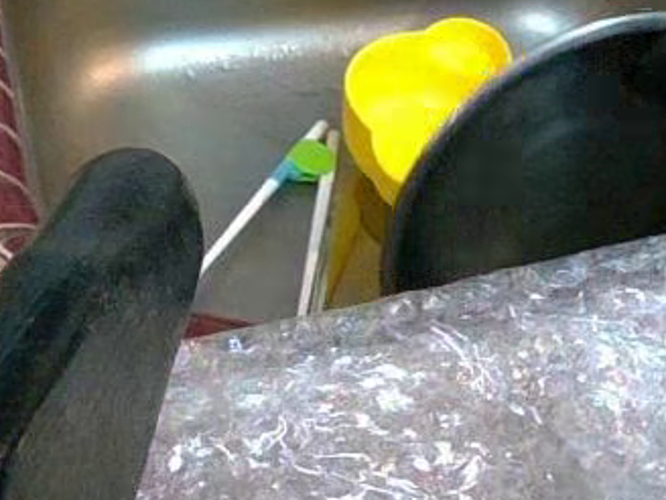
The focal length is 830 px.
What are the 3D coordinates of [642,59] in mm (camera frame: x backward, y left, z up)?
(-230, -90, 55)

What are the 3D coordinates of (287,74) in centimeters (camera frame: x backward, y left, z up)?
(-46.5, 2.7, 10.0)

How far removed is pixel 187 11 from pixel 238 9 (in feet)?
0.096

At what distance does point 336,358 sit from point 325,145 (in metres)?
0.295

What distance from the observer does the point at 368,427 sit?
0.138 m

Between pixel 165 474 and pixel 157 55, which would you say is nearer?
pixel 165 474

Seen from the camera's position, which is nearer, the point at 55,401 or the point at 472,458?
the point at 55,401

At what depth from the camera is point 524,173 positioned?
257 mm

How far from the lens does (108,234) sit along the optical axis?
0.084 meters

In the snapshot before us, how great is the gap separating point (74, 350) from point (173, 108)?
38.3 centimetres

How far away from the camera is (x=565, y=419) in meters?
0.142

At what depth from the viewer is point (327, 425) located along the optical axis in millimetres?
138

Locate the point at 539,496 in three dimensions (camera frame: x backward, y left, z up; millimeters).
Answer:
(-132, -33, -39)

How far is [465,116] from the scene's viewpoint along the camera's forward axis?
0.244 metres

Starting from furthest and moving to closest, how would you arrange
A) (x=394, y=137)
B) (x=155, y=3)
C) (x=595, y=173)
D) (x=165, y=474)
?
(x=155, y=3)
(x=394, y=137)
(x=595, y=173)
(x=165, y=474)

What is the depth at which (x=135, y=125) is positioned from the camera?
425mm

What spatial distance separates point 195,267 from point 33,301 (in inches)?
1.25

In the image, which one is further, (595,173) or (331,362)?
(595,173)

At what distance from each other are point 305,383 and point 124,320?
2.56 inches

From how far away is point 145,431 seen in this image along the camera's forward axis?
0.089 meters

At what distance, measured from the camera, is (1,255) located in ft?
0.584

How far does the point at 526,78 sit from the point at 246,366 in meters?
0.145

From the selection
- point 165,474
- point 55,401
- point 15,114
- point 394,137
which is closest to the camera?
point 55,401
